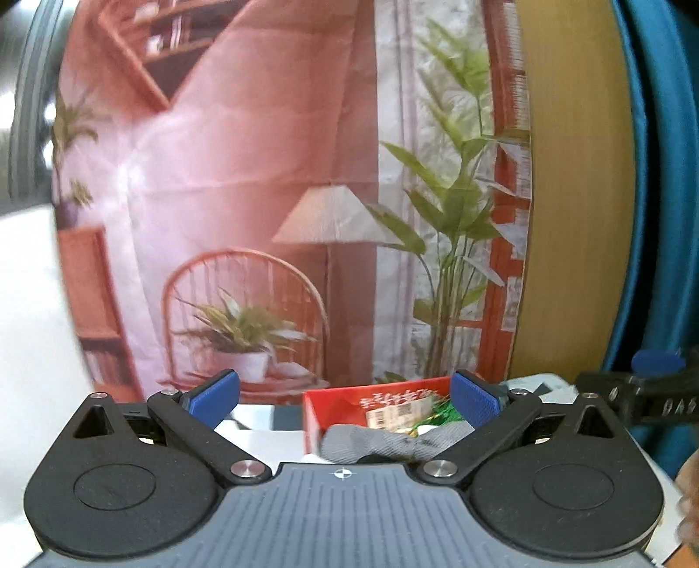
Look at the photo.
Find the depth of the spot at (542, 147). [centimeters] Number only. 61.2
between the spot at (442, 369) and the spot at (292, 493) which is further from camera spot at (442, 369)
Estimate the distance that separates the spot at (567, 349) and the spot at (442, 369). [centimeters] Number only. 35.0
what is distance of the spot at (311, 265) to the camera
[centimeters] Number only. 69.4
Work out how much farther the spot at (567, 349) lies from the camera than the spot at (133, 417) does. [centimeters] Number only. 61.7
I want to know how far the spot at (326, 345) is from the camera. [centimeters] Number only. 75.9
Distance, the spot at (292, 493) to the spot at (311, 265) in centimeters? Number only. 65.2
